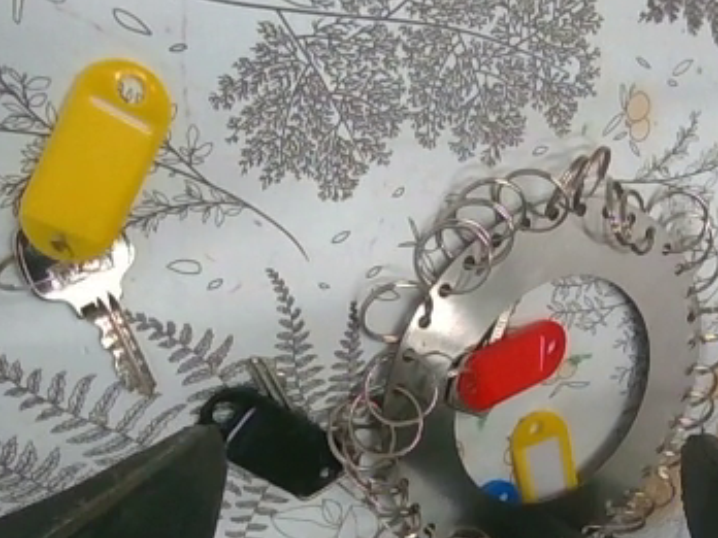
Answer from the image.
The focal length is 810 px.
For the yellow tag at pixel (x=541, y=454) to reach the location of the red key at pixel (x=510, y=363), what distances along the camera's left/right, up/down and forward/back are needed?
(1) 0.014 m left, 0.034 m up, 0.031 m back
(2) 0.014 m left, 0.034 m down, 0.031 m back
=> (1) 0.014 m left, 0.034 m up, 0.031 m back
Where the black key at pixel (x=271, y=438) currently is, that's where the yellow key at pixel (x=91, y=161) should go; what's the move in the camera's left/right, up/down and forward/back directions?
(1) 0.029 m left, 0.068 m up, 0.054 m forward
(2) 0.029 m right, 0.068 m up, 0.054 m forward
(3) 0.029 m right, 0.068 m down, 0.054 m forward
(4) 0.029 m left, 0.068 m down, 0.054 m forward
=> (3) 0.029 m right, 0.068 m down, 0.054 m forward
Does the width of the black key at pixel (x=271, y=438) fall short of 0.011 m?
(1) Yes
(2) No
=> (2) No
